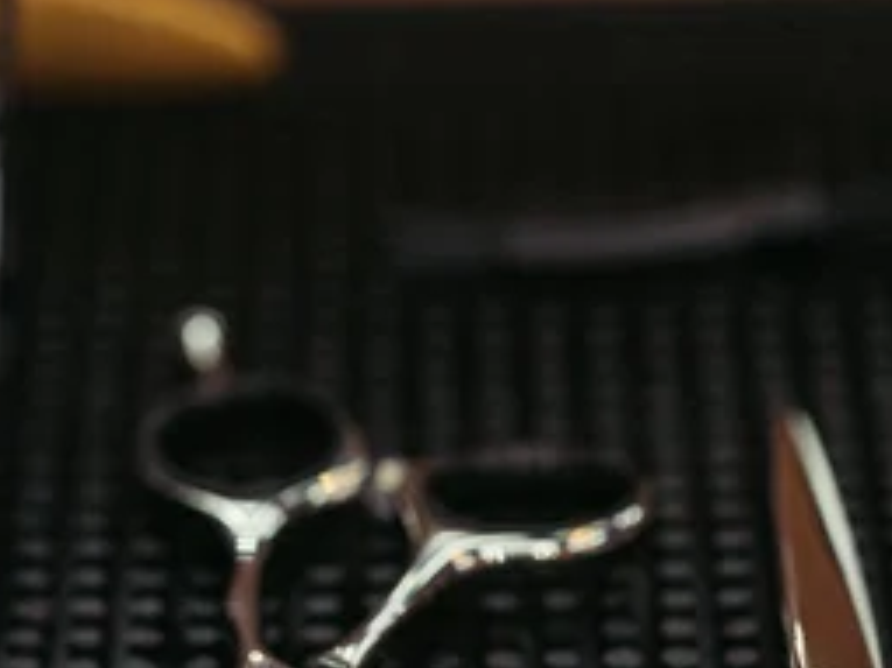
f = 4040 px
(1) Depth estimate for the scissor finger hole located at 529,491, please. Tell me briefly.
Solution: The camera is 49.4 cm from the scissor finger hole located at 529,491.
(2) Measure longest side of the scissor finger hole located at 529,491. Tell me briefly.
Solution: Best guess, 2.6 cm.
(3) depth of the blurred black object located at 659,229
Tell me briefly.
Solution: I'd say 52.6 cm.
